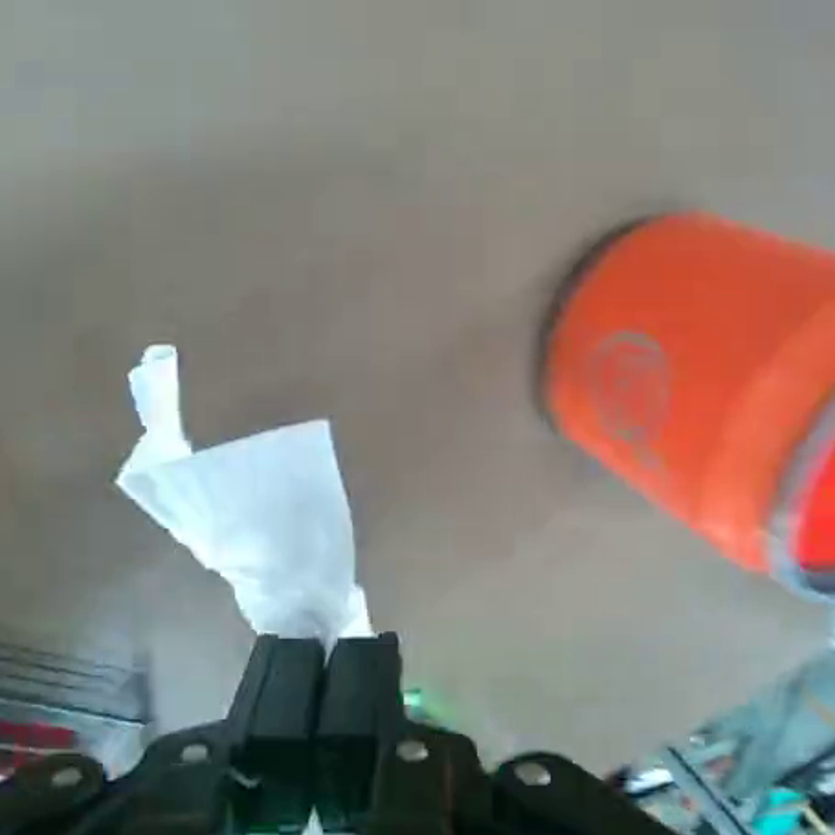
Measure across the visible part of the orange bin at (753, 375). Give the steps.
Physical span ≈ 17.0 cm
Edge pixels: (695, 527), (790, 241)
Apparent span = sqrt((790 - 695)^2 + (527 - 241)^2) = 301 px
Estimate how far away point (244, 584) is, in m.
0.155
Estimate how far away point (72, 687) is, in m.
0.484
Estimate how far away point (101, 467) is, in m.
0.421
